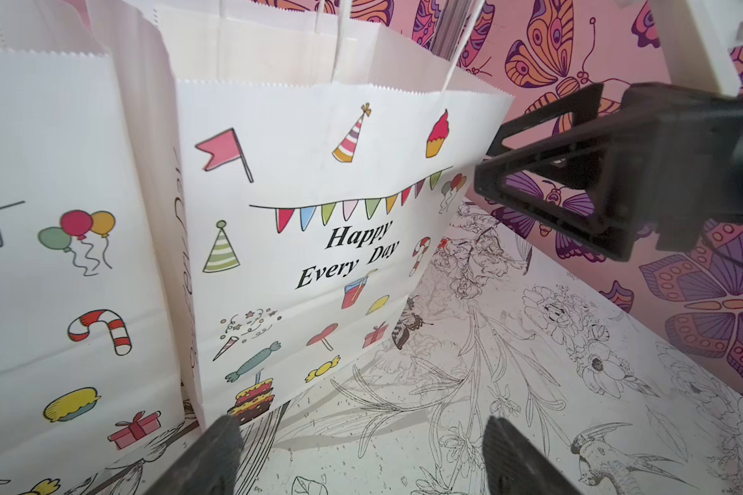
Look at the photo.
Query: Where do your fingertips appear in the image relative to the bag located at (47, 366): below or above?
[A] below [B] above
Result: [A] below
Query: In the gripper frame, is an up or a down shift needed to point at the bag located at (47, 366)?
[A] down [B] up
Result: [A] down
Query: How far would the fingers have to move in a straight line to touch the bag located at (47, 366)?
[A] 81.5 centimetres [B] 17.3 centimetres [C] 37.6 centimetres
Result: [B] 17.3 centimetres
